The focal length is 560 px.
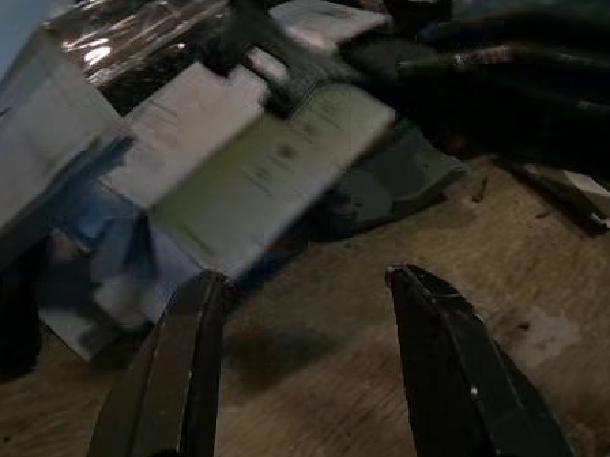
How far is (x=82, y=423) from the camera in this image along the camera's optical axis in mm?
188

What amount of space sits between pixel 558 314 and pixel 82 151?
0.606 ft

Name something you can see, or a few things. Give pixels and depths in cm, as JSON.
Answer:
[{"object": "printed sheet", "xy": [249, 162], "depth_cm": 20.9}]

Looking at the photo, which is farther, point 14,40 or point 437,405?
point 14,40

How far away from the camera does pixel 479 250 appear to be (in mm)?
246

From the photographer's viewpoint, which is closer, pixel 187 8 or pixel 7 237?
pixel 7 237

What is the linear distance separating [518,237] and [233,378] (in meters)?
0.139

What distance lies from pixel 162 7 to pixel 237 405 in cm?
20.0

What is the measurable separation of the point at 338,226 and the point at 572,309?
0.324 ft

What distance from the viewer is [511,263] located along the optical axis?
0.792 feet

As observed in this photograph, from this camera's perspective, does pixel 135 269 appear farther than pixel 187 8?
No

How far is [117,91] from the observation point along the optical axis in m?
0.243

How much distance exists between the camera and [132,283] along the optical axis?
0.695ft

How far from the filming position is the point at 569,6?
0.338m

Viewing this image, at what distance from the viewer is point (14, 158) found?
184 mm

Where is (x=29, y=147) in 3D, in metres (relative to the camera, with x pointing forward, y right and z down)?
(0.184, -0.094, -0.028)

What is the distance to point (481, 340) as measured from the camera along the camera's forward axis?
8.2 cm

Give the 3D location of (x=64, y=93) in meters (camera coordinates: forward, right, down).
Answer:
(0.195, -0.086, -0.049)
